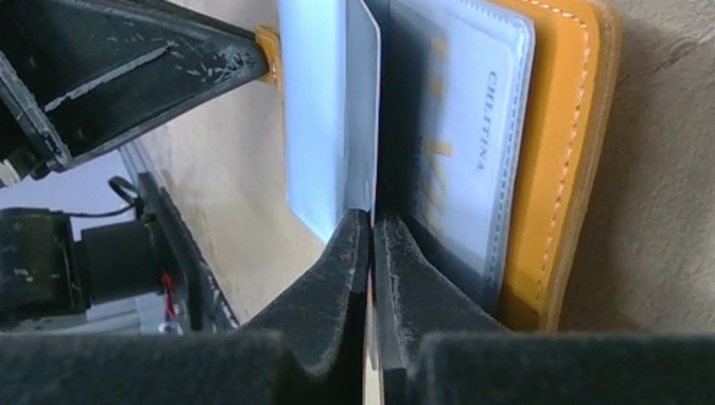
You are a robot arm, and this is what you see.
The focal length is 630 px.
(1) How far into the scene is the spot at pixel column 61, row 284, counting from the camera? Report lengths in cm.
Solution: 46 cm from the camera.
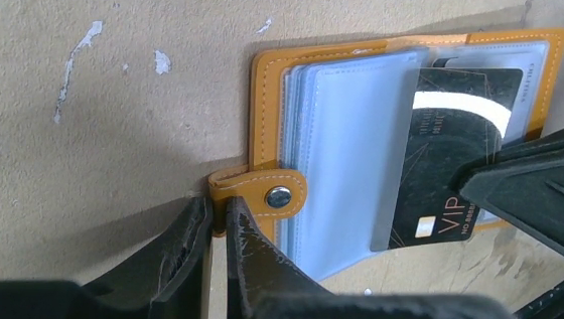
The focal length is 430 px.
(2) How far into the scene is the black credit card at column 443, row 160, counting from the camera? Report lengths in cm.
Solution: 19 cm from the camera.
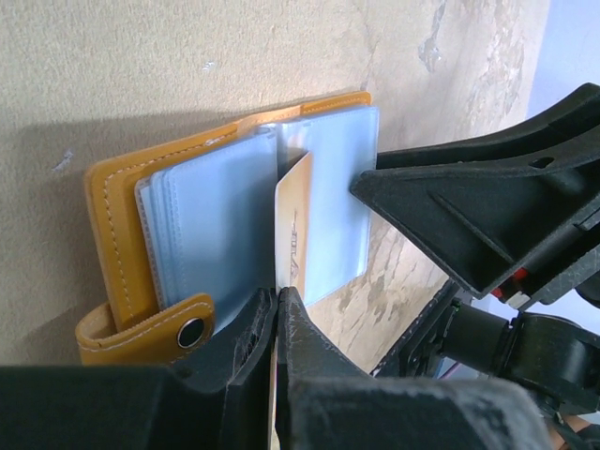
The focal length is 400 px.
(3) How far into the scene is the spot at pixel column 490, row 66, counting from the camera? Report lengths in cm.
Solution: 37 cm from the camera.
